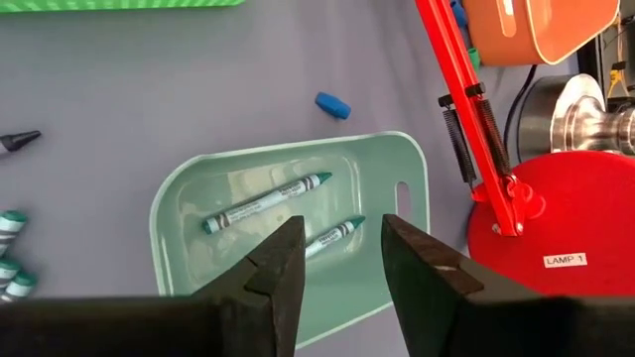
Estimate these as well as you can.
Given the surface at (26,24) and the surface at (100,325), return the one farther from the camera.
surface at (26,24)
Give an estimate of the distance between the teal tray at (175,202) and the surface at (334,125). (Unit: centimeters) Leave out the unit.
11.9
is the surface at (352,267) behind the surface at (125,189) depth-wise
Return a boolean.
true
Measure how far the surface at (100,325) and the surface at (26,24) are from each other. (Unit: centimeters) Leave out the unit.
17.8
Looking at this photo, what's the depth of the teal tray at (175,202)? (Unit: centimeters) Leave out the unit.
18.4
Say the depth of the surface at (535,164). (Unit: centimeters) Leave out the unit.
28.8
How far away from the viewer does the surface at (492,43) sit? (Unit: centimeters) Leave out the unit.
27.4
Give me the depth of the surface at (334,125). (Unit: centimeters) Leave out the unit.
23.4
